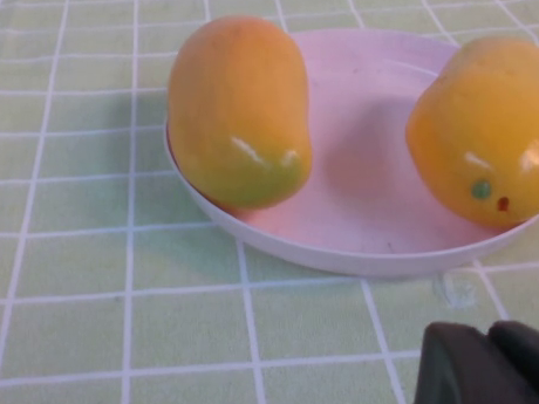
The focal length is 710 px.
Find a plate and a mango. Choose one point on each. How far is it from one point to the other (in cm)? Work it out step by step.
Plate: at (366, 219), depth ≈ 31.7 cm
Mango: at (238, 137), depth ≈ 27.9 cm
Offset across the image ≈ 6.7 cm
Depth offset = 31.7 − 27.9 = 3.8 cm
Straight-line distance = √(offset across the image² + depth offset²) = √(6.7² + 3.8²) = 7.7 cm
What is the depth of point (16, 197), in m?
0.341
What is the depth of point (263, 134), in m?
0.277
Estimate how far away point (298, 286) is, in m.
0.291
